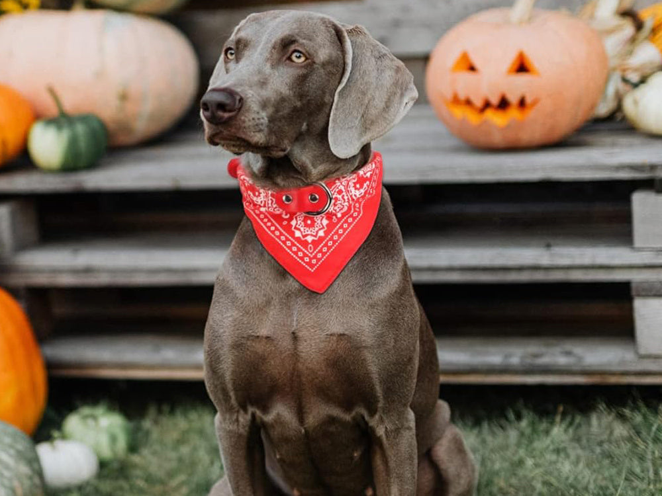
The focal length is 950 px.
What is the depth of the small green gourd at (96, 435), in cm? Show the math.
Endpoints: (61, 432), (130, 432)
Physical size ≈ 24.8 cm
Size in pixels = 130 - 61 = 69 px
Depth = focal length · physical size / size in pixels = 950 · 24.8 / 69 = 341.4 cm
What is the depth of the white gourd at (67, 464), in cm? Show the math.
Endpoints: (40, 464), (98, 464)
Physical size ≈ 19.6 cm
Size in pixels = 98 - 40 = 58 px
Depth = focal length · physical size / size in pixels = 950 · 19.6 / 58 = 321.0 cm
